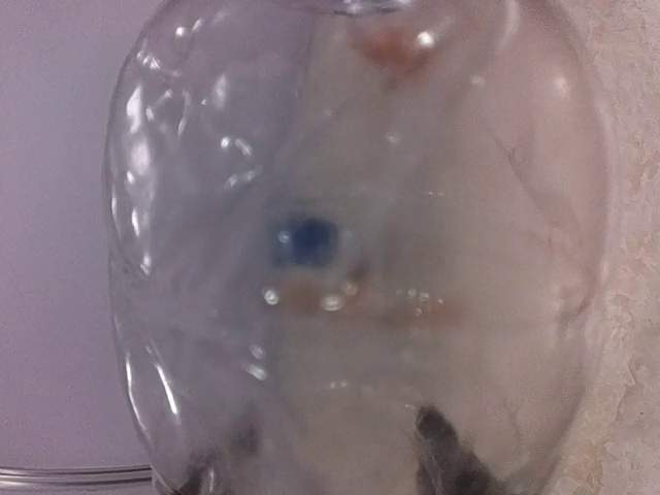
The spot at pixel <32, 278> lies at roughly 43.8 cm from the camera.
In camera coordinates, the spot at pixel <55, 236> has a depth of 46.3 cm.
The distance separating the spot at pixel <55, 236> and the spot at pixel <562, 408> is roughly 71.2 cm.
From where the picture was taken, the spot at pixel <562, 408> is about 28.6 cm away.
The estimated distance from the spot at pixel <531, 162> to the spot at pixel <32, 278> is 70.0 cm.
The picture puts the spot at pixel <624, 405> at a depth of 23.9 cm.
